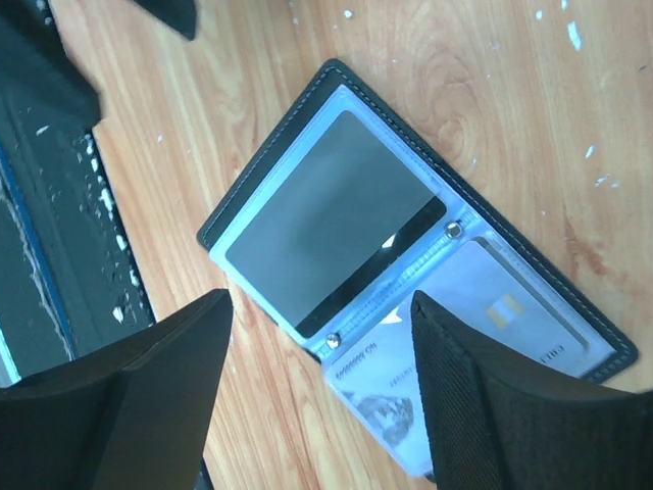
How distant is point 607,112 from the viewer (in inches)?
5.63

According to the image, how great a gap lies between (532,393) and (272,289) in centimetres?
14.0

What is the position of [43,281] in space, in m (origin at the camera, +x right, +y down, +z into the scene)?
(-0.162, 0.021, 0.251)

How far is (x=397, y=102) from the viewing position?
16.5cm

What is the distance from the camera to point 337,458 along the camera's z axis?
0.707 feet

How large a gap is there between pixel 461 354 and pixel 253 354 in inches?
5.82

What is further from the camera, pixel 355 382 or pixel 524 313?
pixel 355 382

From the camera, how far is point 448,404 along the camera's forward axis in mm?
95

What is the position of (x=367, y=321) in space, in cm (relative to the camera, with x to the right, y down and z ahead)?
(1.7, 3.1, 17.9)

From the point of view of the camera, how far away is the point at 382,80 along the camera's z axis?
165 millimetres

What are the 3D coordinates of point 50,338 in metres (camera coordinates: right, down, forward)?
(-0.164, 0.055, 0.262)

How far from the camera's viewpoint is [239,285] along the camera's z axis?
21.0 centimetres

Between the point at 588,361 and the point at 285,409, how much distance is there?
138 millimetres

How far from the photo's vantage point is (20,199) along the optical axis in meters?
0.244

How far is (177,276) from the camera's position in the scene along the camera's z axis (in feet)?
0.728

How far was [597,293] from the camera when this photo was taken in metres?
0.157

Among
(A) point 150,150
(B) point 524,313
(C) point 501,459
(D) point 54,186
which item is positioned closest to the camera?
(C) point 501,459

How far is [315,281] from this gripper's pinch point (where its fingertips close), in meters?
0.035

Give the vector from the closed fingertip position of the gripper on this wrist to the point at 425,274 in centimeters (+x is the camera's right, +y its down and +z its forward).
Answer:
(4.1, -0.8, 1.6)

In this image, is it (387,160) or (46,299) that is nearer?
(387,160)

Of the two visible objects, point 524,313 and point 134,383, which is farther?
point 524,313

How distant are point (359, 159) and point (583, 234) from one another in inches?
3.33

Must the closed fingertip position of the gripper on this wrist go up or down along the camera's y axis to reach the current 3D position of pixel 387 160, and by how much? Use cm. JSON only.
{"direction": "up", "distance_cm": 5.0}

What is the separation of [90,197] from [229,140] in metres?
0.091

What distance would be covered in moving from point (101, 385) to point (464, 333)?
76 millimetres

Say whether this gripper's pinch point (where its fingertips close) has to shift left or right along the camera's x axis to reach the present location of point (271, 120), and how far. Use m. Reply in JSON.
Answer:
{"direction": "left", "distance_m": 0.020}

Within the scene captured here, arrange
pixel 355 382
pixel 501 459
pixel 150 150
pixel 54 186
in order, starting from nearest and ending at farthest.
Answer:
1. pixel 501 459
2. pixel 355 382
3. pixel 150 150
4. pixel 54 186
